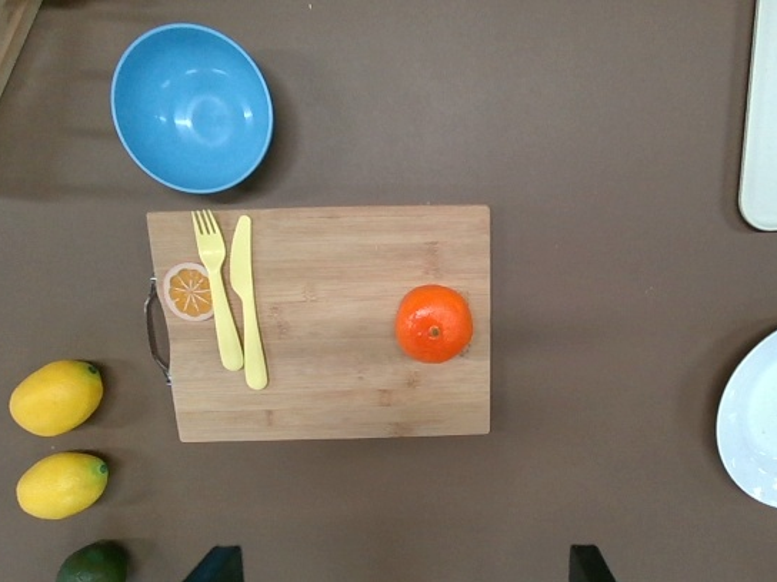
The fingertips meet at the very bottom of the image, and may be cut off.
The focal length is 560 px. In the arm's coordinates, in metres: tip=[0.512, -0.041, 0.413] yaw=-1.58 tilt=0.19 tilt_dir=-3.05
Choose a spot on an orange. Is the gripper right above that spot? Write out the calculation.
Orange: at (434, 323)
Where the gripper would land: (423, 310)
Error right in the picture: about 0.010 m
Error up in the picture: about -0.011 m
Picture right, in the arm's axes = (cos(yaw), sin(yaw)) = (cos(-1.58), sin(-1.58)) = (-0.009, -1.000)
Picture up, in the arm's axes = (-sin(yaw), cos(yaw)) = (1.000, -0.009)
Move = error right * picture right + error up * picture up = 0.010 * (-0.009, -1.000) + (-0.011) * (1.000, -0.009) = (-0.011, -0.010) m
Target = tip + move = (0.512, -0.041) + (-0.011, -0.010) = (0.501, -0.051) m
Length of the move = sqrt((-0.011)^2 + (-0.010)^2) = 0.015 m
Lined up (within 0.02 m)? 0.015 < 0.02, so yes
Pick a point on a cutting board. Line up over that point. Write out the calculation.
Cutting board: at (319, 323)
Where the gripper would land: (423, 310)
Error right in the picture: about -0.106 m
Error up in the picture: about -0.022 m
Picture right, in the arm's axes = (cos(yaw), sin(yaw)) = (cos(-1.58), sin(-1.58)) = (-0.009, -1.000)
Picture up, in the arm's axes = (-sin(yaw), cos(yaw)) = (1.000, -0.009)
Move = error right * picture right + error up * picture up = -0.106 * (-0.009, -1.000) + (-0.022) * (1.000, -0.009) = (-0.021, 0.106) m
Target = tip + move = (0.512, -0.041) + (-0.021, 0.106) = (0.491, 0.065) m
Length of the move = sqrt((-0.021)^2 + 0.106^2) = 0.108 m
Lined up before moving (within 0.02 m)? 0.108 >= 0.02, so no
